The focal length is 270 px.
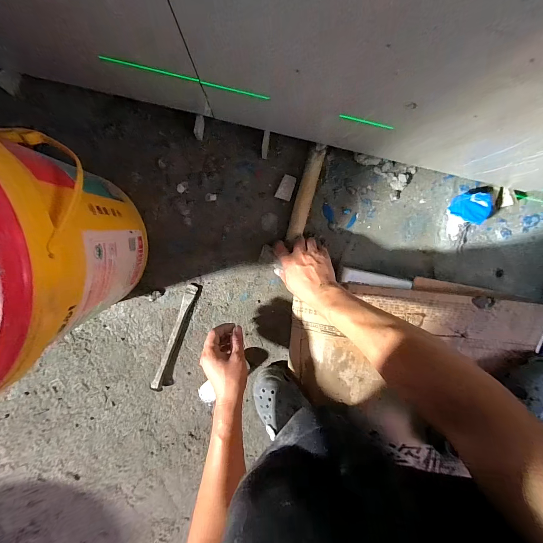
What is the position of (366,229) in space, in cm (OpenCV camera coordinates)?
(19.2, -8.5, 56.5)

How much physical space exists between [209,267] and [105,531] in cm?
69.2

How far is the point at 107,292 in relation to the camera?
16.39 inches

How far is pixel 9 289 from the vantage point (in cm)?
21.9

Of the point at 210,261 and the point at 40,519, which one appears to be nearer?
the point at 210,261

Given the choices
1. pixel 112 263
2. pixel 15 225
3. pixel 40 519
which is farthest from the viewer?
pixel 40 519

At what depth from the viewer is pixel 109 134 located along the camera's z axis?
1.718ft

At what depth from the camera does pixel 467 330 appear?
0.53m

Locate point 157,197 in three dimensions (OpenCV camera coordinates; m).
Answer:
(-0.228, -0.146, 0.540)

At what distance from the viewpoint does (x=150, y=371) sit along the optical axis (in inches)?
23.28

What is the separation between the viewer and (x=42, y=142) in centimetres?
37.7

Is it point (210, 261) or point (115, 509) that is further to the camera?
point (115, 509)

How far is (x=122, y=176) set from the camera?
21.04 inches

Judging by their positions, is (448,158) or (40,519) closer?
(448,158)

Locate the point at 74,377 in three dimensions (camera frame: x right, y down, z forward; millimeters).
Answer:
(-434, 234, 580)

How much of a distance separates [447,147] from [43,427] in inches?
37.31

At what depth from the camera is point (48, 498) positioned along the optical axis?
0.62 meters

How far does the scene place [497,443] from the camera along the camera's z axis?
0.24m

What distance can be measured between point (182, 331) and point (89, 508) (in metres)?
0.51

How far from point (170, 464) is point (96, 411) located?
20.8cm

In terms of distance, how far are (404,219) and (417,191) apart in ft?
0.19

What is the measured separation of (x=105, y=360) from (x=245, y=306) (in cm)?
32.8

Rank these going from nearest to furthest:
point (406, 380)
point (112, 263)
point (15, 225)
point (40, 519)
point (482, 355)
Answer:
1. point (15, 225)
2. point (406, 380)
3. point (112, 263)
4. point (482, 355)
5. point (40, 519)
